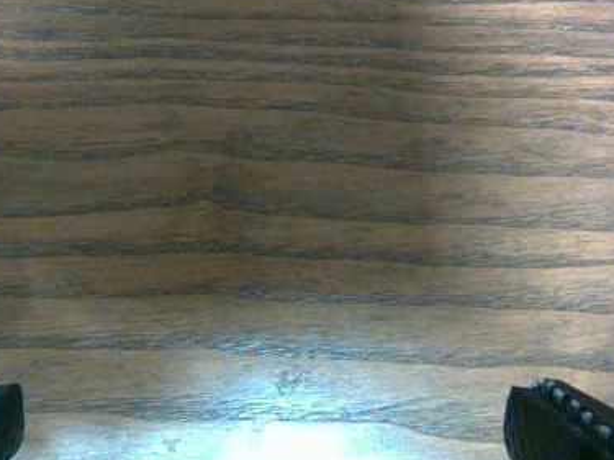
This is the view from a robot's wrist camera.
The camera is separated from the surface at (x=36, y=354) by 0.115 m.
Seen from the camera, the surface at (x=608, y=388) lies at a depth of 0.141 m.
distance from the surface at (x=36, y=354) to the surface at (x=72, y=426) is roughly 0.018 m
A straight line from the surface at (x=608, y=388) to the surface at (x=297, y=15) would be 0.121 m long.
